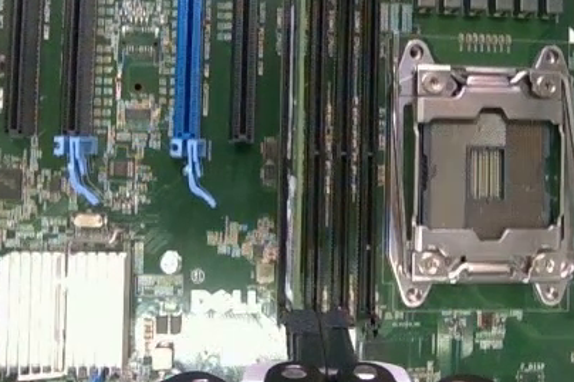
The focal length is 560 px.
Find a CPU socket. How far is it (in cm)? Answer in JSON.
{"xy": [485, 164], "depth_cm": 21.9}
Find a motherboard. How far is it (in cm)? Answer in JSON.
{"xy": [343, 48], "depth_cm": 21.8}
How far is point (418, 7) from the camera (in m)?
0.22
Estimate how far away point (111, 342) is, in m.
0.20
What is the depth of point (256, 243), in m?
0.21
